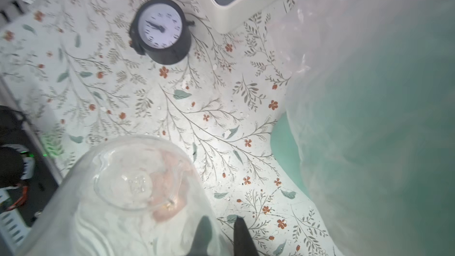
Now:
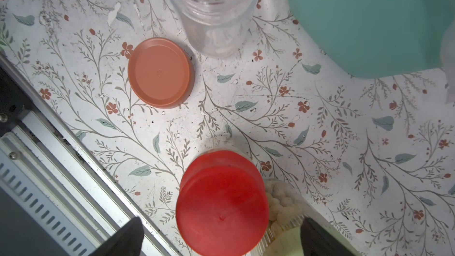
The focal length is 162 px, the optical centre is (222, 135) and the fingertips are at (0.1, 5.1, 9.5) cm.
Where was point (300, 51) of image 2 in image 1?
[280, 180]
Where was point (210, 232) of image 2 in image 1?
out of view
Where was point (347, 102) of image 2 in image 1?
[317, 223]
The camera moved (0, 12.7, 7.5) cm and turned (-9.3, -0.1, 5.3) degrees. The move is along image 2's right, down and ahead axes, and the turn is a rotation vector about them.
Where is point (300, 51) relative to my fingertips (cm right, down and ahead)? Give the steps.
Match in image 1: (280, 180)
Lens distortion: small, but non-square pixels can throw off triangulation
Depth by eye ≈ 22.6 cm
Right of the camera ≈ 10.9 cm
Down from the camera ≈ -10.8 cm
Offset = (right, down, depth) − fingertips = (10.9, -10.8, 22.6) − (0.1, 5.1, 9.5) = (10.8, -15.9, 13.1) cm
Between the fingers? no
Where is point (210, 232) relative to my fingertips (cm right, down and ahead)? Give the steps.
Match in image 1: out of view, so can't triangulate
Depth by eye ≈ 10.9 cm
Right of the camera ≈ -0.8 cm
Down from the camera ≈ 6.1 cm
Offset = (right, down, depth) − fingertips = (-0.8, 6.1, 10.9) − (0.1, 5.1, 9.5) = (-0.9, 1.0, 1.4) cm
Between the fingers? maybe
